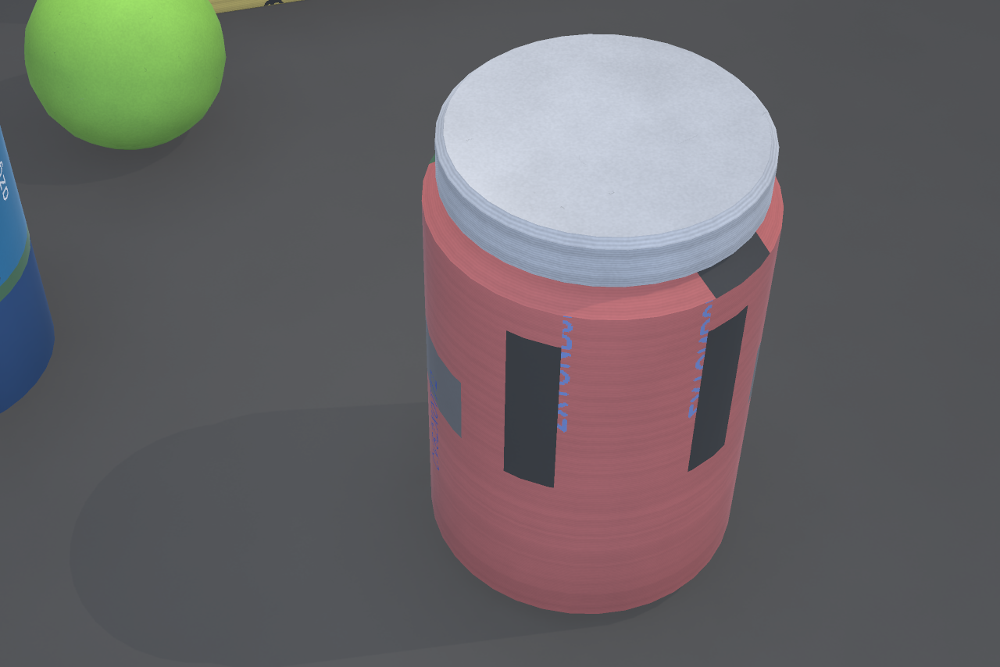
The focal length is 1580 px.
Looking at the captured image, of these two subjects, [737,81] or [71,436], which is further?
[71,436]

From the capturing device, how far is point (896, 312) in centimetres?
52.8

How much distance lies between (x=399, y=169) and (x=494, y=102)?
0.20 metres

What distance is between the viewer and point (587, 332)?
1.169 feet

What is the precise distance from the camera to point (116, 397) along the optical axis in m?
0.50

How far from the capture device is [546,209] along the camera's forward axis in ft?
1.15

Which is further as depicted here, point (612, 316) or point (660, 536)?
point (660, 536)

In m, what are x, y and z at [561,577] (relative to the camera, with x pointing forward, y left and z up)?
(0.423, -0.016, -0.065)

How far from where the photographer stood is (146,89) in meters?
0.54

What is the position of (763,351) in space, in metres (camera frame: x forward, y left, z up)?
(0.514, -0.086, -0.006)

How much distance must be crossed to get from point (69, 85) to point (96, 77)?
1.1 cm

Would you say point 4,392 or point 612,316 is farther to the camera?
point 4,392

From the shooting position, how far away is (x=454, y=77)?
618 millimetres

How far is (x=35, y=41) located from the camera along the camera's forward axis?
54.8 centimetres

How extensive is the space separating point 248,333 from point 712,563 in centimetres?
17.0

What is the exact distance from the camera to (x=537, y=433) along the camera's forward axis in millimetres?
385

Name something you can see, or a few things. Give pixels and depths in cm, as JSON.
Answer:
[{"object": "jar", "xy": [594, 315], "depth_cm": 35.3}]

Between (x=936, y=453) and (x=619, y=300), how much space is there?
17.5cm
